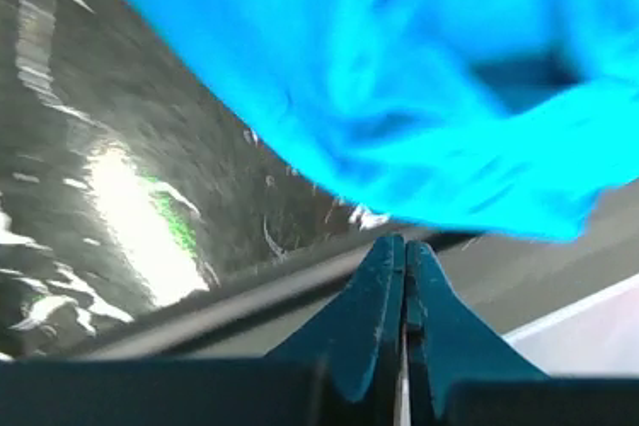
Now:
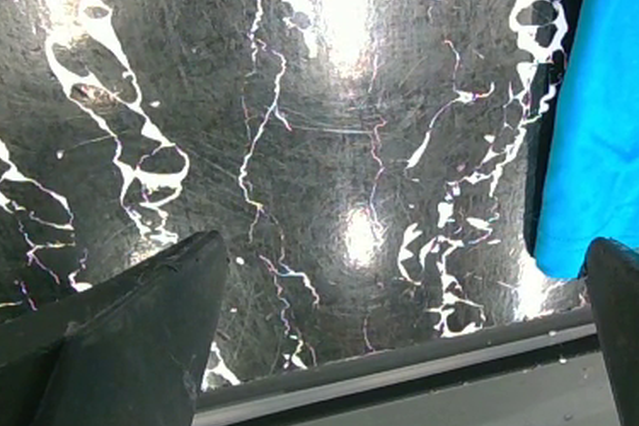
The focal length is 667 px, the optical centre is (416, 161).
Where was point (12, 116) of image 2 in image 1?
out of view
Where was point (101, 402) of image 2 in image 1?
on the gripper
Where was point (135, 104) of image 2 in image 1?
out of view
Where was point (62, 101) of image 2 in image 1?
out of view
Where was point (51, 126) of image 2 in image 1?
out of view
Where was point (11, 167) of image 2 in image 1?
out of view
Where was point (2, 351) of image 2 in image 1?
on the gripper
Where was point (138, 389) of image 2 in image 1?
on the gripper
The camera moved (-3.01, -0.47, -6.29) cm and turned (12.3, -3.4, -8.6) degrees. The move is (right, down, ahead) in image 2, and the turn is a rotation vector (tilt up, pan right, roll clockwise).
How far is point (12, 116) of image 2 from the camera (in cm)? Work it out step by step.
Match in image 1: out of view, so can't triangulate
Estimated depth ≈ 22.6 cm
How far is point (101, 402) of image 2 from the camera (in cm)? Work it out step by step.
Match in image 1: it moves with the camera, so can't triangulate
Estimated depth ≈ 9.2 cm
